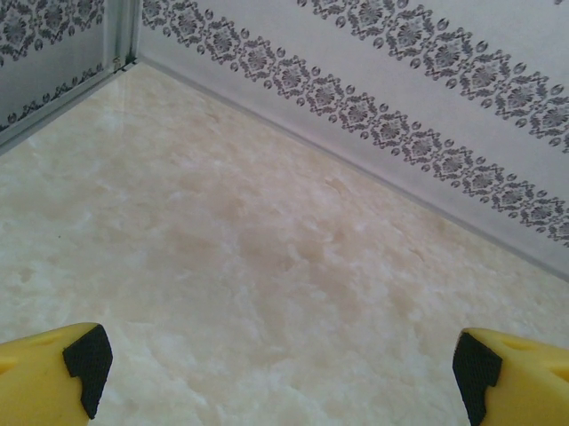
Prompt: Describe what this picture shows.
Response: A pale, marbled cream surface meets walls with dark ornamental bands, with two yellow and black gripper fingers at the lower corners.

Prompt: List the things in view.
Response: Marbled surface, patterned walls, yellow and black gripper fingers

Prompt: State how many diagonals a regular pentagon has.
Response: A regular pentagon has five diagonals.

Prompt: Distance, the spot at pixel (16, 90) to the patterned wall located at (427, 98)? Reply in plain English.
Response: About 0.553 metres.

